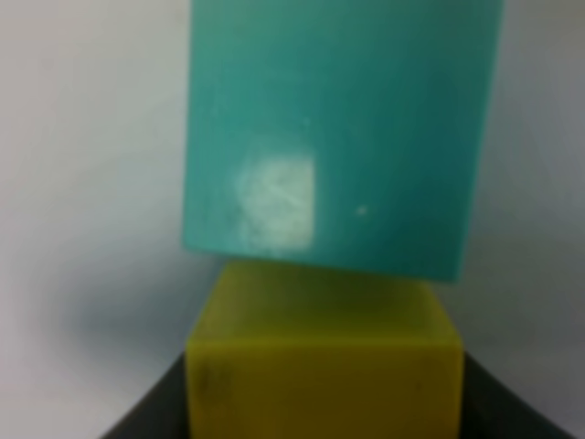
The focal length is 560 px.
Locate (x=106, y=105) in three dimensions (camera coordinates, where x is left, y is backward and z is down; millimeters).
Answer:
(46, -136, -28)

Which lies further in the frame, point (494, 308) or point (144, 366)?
point (494, 308)

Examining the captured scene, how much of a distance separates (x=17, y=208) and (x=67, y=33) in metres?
0.046

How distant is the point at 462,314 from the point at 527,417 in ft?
0.130

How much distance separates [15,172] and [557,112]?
0.132 metres

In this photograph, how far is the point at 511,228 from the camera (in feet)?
0.445

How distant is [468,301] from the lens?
0.460 feet

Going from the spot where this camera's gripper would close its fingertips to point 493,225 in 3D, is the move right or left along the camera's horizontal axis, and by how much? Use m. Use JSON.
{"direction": "right", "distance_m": 0.046}

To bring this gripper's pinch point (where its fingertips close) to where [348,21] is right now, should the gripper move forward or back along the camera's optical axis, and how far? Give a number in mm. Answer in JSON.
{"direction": "back", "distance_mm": 22}

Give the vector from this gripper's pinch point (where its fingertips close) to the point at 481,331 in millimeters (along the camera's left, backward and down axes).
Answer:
(-45, -21, -2)

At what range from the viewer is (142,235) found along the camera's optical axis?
5.58 inches

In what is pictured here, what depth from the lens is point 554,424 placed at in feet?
0.297

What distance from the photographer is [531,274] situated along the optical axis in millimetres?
138

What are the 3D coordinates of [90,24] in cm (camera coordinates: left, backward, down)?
(4.8, -13.3, -4.7)

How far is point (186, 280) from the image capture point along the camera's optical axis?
5.61 inches

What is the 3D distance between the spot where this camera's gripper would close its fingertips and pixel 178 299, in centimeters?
4.1

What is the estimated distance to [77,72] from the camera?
0.446 ft

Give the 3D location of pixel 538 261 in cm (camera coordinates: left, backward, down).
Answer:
(-5.9, -13.7, 1.0)

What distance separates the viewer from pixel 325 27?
0.324 ft

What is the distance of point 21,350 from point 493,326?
125mm

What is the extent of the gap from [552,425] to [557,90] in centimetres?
7.6

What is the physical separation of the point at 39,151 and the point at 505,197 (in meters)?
0.115

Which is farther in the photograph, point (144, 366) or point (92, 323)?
point (92, 323)

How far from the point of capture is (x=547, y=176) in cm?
13.3
